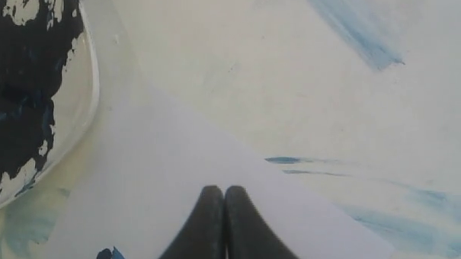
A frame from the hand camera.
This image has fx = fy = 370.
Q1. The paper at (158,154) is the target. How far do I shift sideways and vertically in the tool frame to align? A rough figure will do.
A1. 4 cm left, 4 cm down.

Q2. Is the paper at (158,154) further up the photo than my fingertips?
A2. Yes.

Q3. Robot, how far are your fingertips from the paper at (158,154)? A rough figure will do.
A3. Approximately 14 cm.

